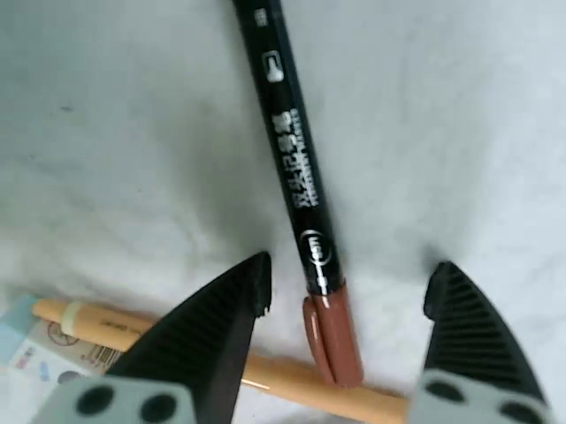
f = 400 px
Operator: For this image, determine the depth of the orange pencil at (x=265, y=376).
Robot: Around 16.4 cm
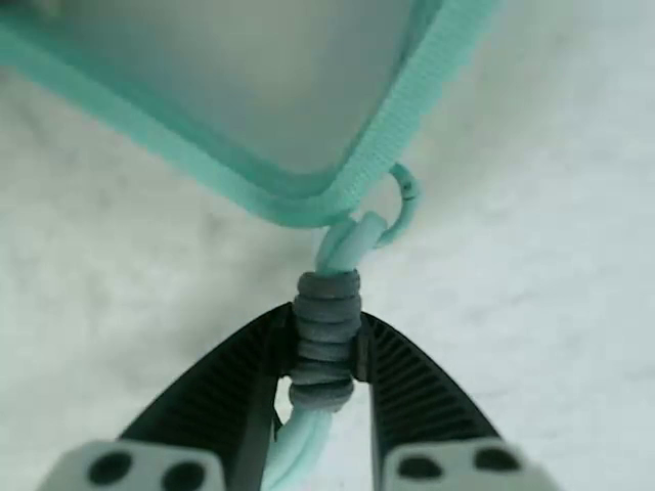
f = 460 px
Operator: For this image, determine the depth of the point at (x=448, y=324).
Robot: Around 16.5 cm
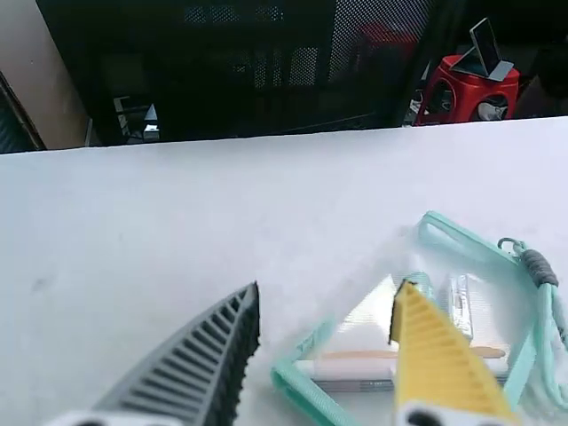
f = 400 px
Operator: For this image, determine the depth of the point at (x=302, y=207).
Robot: Around 39.4 cm
